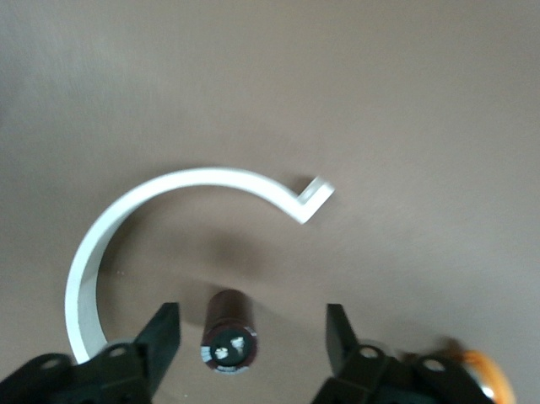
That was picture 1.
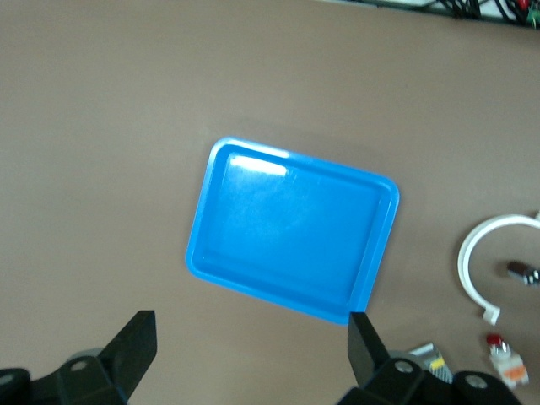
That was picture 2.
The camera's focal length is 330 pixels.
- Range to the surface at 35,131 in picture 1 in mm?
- 181 millimeters
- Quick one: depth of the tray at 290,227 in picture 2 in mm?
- 594 millimeters
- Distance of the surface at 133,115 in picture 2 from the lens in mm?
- 627 millimeters
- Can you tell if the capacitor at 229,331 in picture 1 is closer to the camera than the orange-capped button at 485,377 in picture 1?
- Yep
